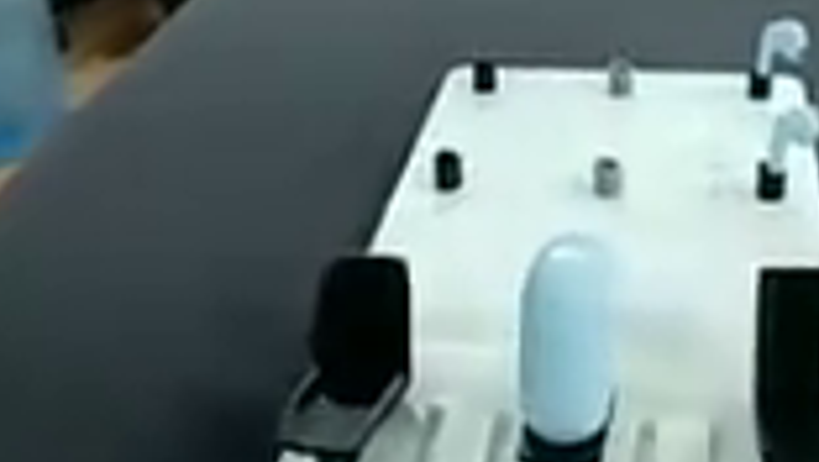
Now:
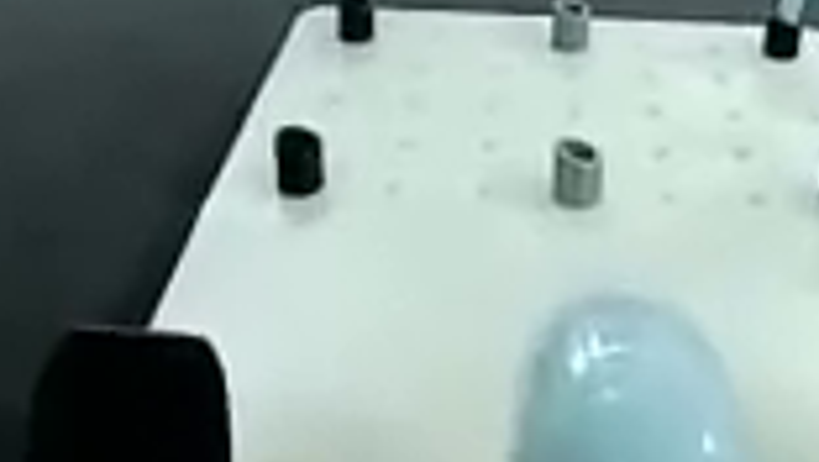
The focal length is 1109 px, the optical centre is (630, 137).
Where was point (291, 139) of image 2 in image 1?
[443, 157]
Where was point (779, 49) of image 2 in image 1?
[757, 93]
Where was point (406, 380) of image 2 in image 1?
[502, 293]
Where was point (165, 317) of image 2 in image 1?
[378, 250]
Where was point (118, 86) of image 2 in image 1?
[326, 123]
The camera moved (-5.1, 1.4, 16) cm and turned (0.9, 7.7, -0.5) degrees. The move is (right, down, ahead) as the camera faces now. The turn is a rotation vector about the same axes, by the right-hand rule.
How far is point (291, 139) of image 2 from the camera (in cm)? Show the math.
Same point in image 1: (443, 157)
Lens distortion: too large to triangulate
Estimated depth ~ 22.9 cm
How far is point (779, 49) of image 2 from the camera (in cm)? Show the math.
Same point in image 1: (757, 93)
Lens distortion: small
Corrected for the turn = (757, 93) rotated by (-0.9, -7.7, 0.5) degrees = (608, 111)
Disparity in x = 608 - 779 = -171 px
Pixels from centre = 608 - 630 = -22 px
Depth = (focal length * move right - pixels from centre * move ahead) / disparity = (1109 * (-5.1) - (-22) * 16) / (-171) = (-5655.9 - (-352)) / (-171) = -5303.9 / (-171) = 31.0 cm
